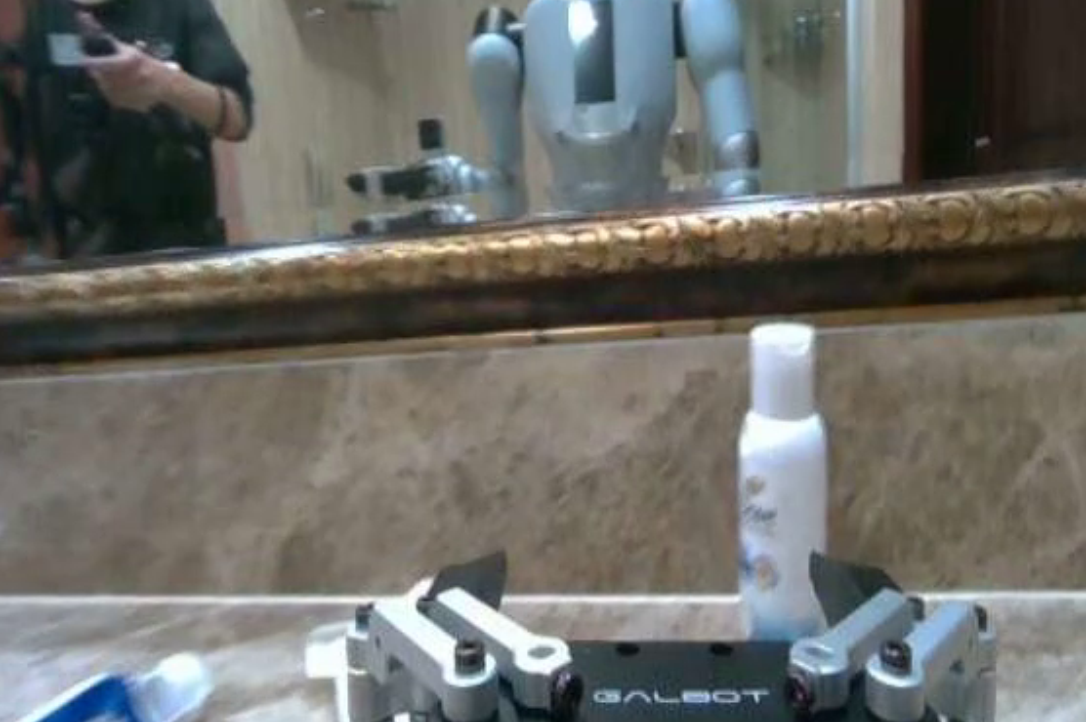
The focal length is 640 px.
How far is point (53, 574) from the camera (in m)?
0.462
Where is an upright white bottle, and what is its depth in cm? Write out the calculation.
Position in the image: (782, 479)
Edges: (737, 481), (827, 481)
Apparent size = 827 - 737 = 90 px
Actual size: about 3.9 cm
Distance from the camera = focal length * actual size / apparent size = 640 * 3.9 / 90 = 27.7 cm
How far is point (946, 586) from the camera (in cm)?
36.0
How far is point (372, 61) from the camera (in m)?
2.618
